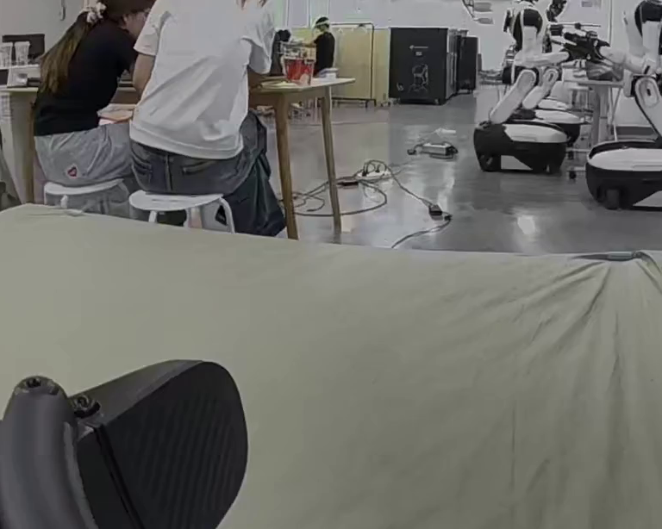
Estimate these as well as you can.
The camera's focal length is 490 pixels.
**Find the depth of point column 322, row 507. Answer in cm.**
Roughly 42.8cm

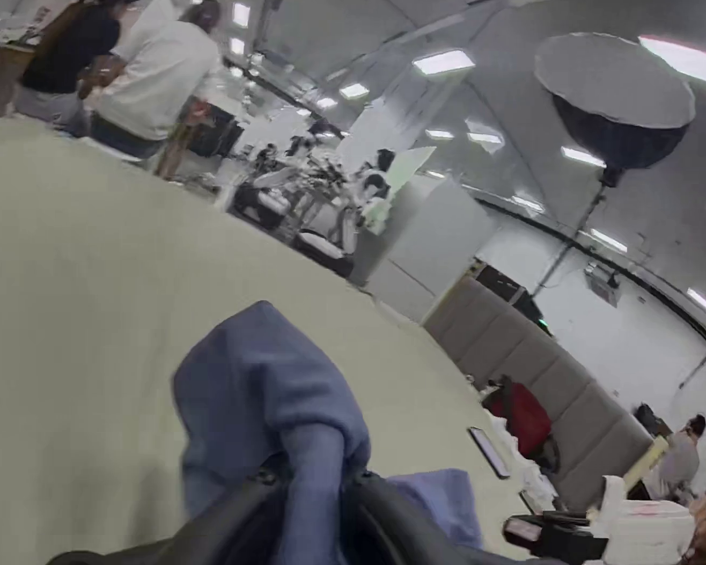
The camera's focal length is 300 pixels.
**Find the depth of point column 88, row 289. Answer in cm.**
Roughly 25.3cm

